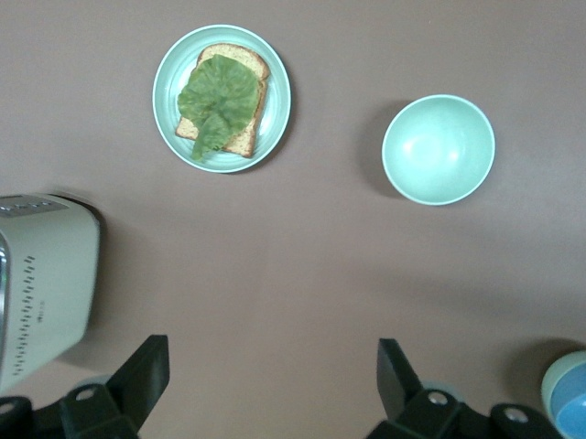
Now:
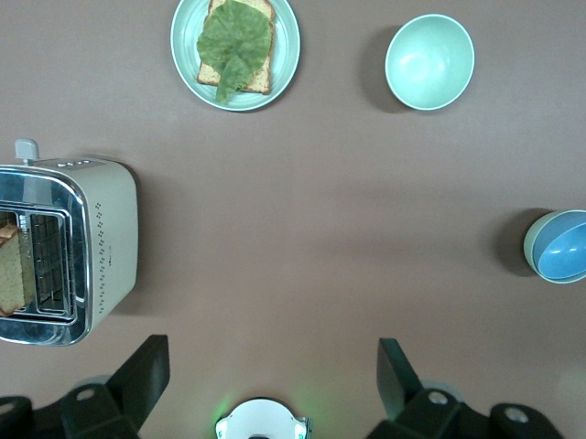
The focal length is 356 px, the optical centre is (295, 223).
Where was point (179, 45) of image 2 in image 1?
[162, 95]
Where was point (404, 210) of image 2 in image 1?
[392, 311]
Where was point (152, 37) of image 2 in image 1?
[139, 83]
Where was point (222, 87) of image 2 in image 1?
[198, 144]
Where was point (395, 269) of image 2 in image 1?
[373, 377]
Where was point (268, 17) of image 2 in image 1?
[259, 76]
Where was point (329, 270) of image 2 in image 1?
[295, 363]
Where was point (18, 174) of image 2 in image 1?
out of view
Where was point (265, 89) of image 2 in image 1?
[245, 152]
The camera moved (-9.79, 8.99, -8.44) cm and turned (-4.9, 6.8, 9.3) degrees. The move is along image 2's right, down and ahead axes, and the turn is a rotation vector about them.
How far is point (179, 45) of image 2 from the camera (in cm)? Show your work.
In image 1: (162, 95)
Lens distortion: small
With the camera's turn undone = (162, 95) rotated by (4.9, -6.8, -9.3) degrees = (82, 80)
Parallax in x = 82 - 179 = -97 px
Pixels from centre = 82 - 295 = -213 px
Depth = (focal length * move right - pixels from centre * move ahead) / parallax = (356 * (-9.79) - (-213) * (-8.44)) / (-97) = (-3485.24 - 1797.72) / (-97) = -5282.96 / (-97) = 54.5 cm
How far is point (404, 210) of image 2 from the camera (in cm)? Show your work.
In image 1: (392, 311)
Lens distortion: small
With the camera's turn undone = (392, 311) rotated by (4.9, -6.8, -9.3) degrees = (357, 265)
Parallax in y = 265 - 210 = 55 px
Pixels from centre = 265 - 223 = 42 px
Depth = (focal length * move down - pixels from centre * move ahead) / parallax = (356 * 8.99 - 42 * (-8.44)) / 55 = (3200.44 - (-354.48)) / 55 = 3554.92 / 55 = 64.6 cm
